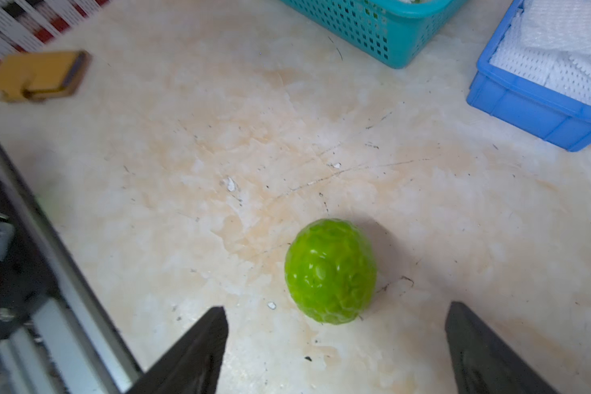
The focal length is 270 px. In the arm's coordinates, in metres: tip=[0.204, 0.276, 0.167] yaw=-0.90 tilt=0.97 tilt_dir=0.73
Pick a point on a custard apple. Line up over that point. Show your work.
Custard apple: at (331, 270)
Where the gripper would land: (347, 328)
Offset right in the image: about -0.008 m
Offset up in the image: about 0.035 m
Image right, in the arm's axes = (cos(yaw), sin(yaw)) = (cos(-0.90), sin(-0.90)) = (0.622, -0.783)
Image up, in the arm's axes = (-sin(yaw), cos(yaw)) = (0.783, 0.622)
Move = offset right * image right + offset up * image up = -0.008 * (0.622, -0.783) + 0.035 * (0.783, 0.622) = (0.022, 0.028) m
Target = tip + move = (0.204, 0.276) + (0.022, 0.028) = (0.226, 0.304) m
Distance to move = sqrt(0.022^2 + 0.028^2) = 0.036 m
Lined up before the move (within 0.02 m)? 0.036 >= 0.02, so no
